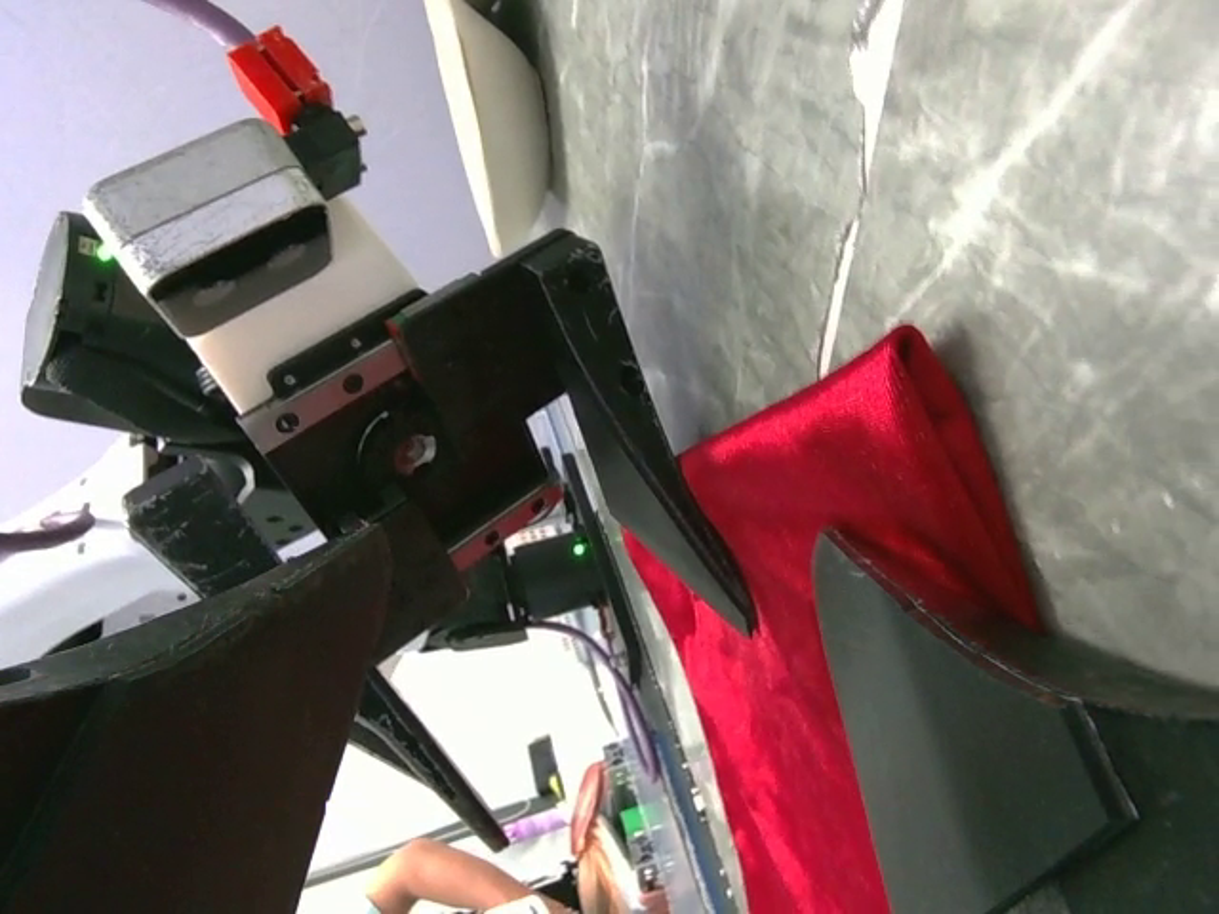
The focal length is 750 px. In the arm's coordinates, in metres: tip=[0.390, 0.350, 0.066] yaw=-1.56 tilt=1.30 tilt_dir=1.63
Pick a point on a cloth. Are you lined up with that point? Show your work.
Cloth: pixel (873, 456)
Going straight down, the gripper lands at: (794, 499)
Offset right in the picture ≈ 0.015 m
Offset up in the picture ≈ 0.036 m
Picture right, in the arm's axes = (cos(yaw), sin(yaw)) = (cos(-1.56), sin(-1.56)) = (0.011, -1.000)
Picture up, in the arm's axes = (-sin(yaw), cos(yaw)) = (1.000, 0.011)
Move = offset right · picture right + offset up · picture up = 0.015 · (0.011, -1.000) + 0.036 · (1.000, 0.011) = (0.036, -0.015) m
New position = tip + move = (0.390, 0.350) + (0.036, -0.015) = (0.426, 0.335) m
Distance to move = √(0.036² + (-0.015)²) = 0.039 m
Lined up (within 0.02 m)? 0.039 ≥ 0.02, so no
